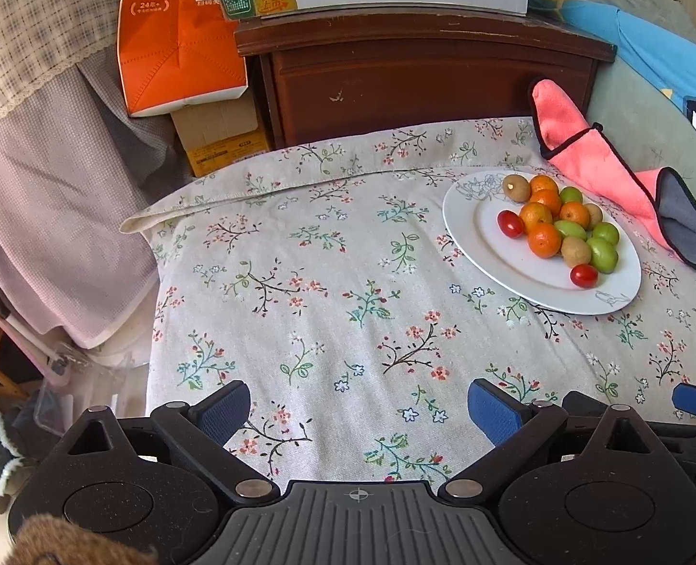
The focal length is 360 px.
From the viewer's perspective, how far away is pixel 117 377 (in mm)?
581

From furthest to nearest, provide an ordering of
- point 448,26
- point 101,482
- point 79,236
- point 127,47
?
point 79,236 → point 127,47 → point 448,26 → point 101,482

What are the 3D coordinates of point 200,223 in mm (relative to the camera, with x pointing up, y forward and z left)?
(62, 348, 153)

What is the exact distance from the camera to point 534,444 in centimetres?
7.1

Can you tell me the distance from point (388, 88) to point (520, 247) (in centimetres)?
22.7

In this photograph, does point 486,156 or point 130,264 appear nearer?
point 486,156

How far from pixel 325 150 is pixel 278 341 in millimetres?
221

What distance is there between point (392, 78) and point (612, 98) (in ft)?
1.096

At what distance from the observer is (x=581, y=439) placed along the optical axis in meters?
0.076

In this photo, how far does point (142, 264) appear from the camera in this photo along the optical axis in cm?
50.2

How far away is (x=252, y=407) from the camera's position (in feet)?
0.717

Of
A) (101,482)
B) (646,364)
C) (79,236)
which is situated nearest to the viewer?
(101,482)

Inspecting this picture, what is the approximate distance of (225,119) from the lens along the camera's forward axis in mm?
460

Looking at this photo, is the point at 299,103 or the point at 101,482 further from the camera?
the point at 299,103

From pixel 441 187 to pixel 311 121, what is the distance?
0.534 feet

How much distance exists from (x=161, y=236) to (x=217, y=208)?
3.93 inches

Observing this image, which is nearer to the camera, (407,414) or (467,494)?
(467,494)

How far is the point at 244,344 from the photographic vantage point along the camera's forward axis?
25.2 centimetres

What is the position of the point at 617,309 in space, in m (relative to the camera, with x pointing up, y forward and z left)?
(-0.019, 0.225, -0.213)

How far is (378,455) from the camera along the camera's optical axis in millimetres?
193

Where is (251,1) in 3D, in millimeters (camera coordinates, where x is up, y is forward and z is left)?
(308, 292, 107)

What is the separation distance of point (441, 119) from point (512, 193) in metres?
0.141

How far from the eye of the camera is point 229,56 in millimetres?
369
